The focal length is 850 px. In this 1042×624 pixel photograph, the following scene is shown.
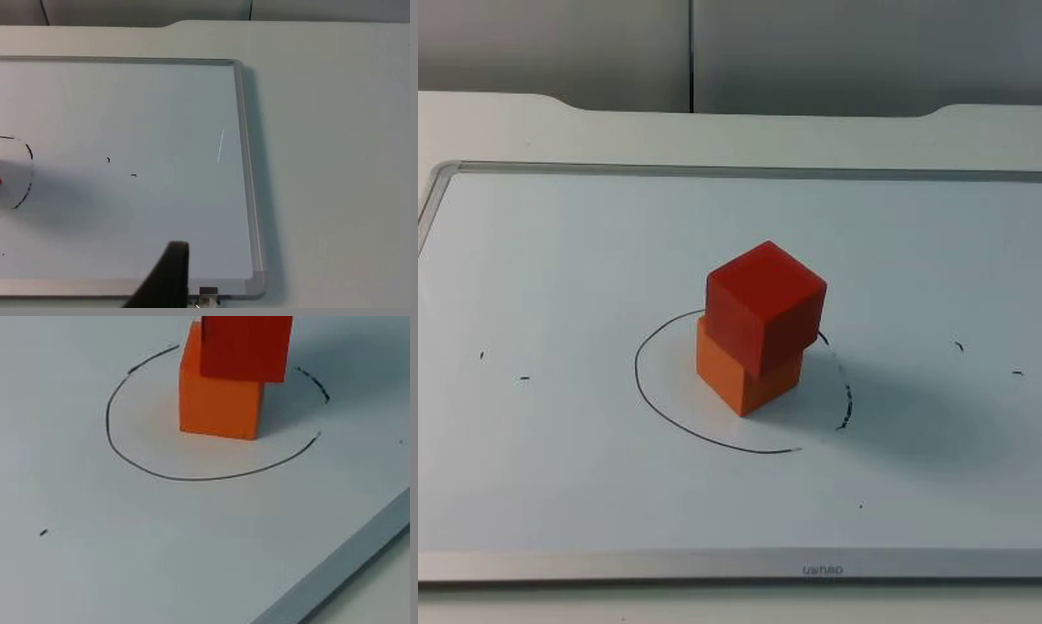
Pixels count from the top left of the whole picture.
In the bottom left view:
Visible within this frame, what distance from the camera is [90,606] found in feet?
1.476

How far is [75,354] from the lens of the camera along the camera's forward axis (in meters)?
0.592

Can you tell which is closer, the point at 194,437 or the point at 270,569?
the point at 270,569

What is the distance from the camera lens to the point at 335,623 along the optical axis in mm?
451

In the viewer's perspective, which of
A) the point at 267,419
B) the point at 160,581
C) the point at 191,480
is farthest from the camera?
the point at 267,419

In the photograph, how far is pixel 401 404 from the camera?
0.561 metres

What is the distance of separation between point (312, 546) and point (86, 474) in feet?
0.468

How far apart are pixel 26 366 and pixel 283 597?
249mm

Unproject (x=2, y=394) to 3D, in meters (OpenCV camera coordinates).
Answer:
(-0.134, -0.050, 0.564)

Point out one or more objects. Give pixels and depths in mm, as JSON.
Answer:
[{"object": "orange cube", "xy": [218, 402], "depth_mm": 515}]

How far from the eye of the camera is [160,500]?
1.639 feet

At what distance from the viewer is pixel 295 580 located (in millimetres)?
464

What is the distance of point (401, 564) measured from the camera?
479mm

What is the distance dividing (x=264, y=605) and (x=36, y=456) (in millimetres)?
173

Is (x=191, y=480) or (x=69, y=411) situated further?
(x=69, y=411)

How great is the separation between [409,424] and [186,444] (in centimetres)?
14.4

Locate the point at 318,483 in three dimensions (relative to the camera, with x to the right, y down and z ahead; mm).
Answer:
(68, 8, 512)

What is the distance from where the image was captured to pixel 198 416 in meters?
0.525
